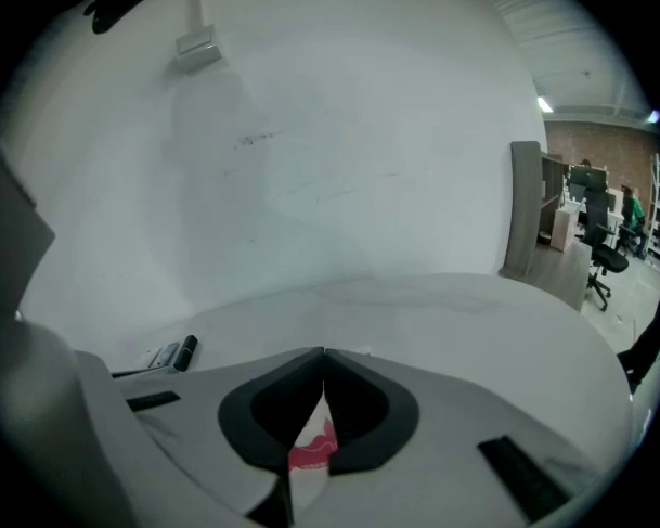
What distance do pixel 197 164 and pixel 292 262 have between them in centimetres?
28.2

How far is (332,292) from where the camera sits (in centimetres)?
31.4

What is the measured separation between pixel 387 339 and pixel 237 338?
0.242 metres

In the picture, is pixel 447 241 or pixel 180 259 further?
pixel 447 241

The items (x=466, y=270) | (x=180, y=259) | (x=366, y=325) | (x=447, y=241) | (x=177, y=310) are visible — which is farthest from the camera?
(x=466, y=270)

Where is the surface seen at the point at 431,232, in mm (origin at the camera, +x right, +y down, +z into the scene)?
(274, -84, 395)

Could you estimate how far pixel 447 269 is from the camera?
0.447 meters

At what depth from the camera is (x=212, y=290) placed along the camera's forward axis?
0.324 m

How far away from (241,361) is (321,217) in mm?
295

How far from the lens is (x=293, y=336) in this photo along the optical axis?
0.231 metres

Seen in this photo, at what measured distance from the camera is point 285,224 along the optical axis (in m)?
0.316

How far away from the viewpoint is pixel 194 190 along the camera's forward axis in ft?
0.807

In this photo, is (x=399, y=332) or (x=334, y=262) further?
(x=334, y=262)

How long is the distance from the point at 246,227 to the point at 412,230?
382 millimetres

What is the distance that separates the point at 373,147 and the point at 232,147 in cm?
28.1

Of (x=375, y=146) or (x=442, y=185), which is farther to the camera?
(x=442, y=185)

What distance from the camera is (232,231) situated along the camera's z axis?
0.296 metres

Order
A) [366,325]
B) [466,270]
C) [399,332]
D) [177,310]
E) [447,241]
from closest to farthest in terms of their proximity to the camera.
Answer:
[399,332], [366,325], [177,310], [447,241], [466,270]

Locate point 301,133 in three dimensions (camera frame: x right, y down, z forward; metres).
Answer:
(-0.051, -0.248, 0.258)

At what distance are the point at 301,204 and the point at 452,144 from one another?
1.425 ft

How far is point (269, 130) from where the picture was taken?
242 millimetres

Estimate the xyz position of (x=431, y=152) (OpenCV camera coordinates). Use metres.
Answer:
(0.254, -0.275, 0.320)

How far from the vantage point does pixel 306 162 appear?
11.07 inches
